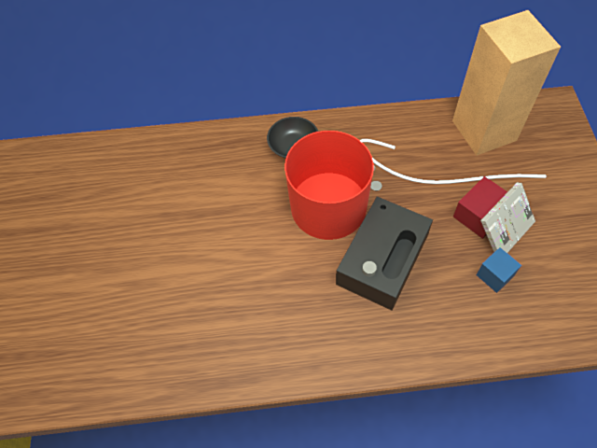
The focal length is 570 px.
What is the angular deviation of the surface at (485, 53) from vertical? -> About 0 deg
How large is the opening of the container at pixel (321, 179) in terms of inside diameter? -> About 13 centimetres
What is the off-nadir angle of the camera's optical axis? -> About 30 deg
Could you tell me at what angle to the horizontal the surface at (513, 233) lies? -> About 52 deg
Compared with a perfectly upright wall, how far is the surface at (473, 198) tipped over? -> About 90 deg
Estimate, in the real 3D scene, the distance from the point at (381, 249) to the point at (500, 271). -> About 17 centimetres
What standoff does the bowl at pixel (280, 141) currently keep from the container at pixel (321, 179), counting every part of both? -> About 3 centimetres
